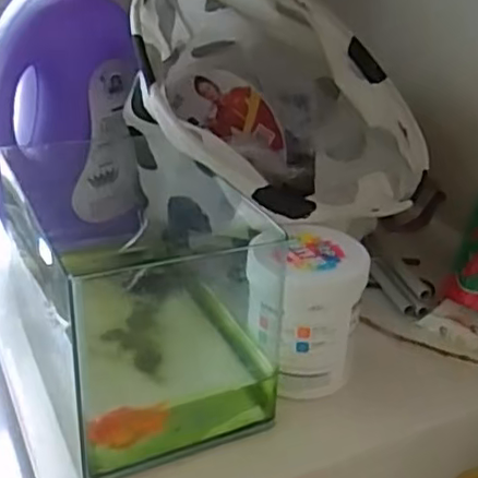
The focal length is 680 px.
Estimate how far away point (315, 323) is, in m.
0.642
